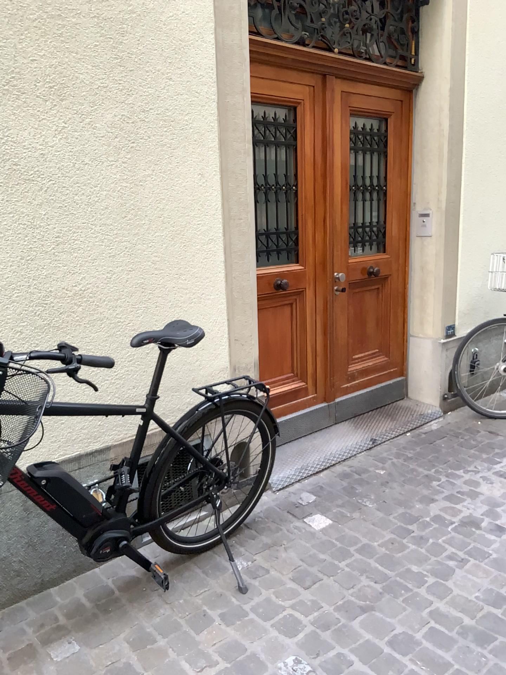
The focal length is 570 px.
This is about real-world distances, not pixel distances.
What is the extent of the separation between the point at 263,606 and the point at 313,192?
2.20m

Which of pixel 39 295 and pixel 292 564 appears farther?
pixel 292 564

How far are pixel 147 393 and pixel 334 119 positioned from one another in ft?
6.83

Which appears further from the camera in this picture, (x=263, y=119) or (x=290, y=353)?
(x=290, y=353)

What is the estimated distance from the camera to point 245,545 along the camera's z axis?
2.46m

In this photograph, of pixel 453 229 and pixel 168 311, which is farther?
pixel 453 229

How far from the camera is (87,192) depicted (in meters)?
2.12

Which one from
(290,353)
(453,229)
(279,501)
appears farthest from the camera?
(453,229)

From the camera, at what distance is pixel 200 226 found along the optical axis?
2.48 metres

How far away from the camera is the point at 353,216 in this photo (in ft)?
11.8

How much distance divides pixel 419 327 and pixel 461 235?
690mm

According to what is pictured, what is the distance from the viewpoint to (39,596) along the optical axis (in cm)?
218

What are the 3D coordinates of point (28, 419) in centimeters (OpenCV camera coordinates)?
(-59, 22, 148)

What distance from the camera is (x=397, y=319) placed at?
4.01 metres

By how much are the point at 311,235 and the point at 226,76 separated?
3.64 ft

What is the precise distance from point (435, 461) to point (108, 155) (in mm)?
2372

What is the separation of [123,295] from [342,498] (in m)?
1.49

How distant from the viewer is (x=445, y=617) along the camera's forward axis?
2025 mm

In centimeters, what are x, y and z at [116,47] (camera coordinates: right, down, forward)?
(-52, -107, 211)

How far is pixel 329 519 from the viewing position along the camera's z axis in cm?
265

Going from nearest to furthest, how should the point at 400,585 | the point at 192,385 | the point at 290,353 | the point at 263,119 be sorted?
1. the point at 400,585
2. the point at 192,385
3. the point at 263,119
4. the point at 290,353

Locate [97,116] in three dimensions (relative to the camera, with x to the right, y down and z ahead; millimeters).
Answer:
(-582, -816, 2104)

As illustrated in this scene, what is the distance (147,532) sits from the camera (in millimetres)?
2221
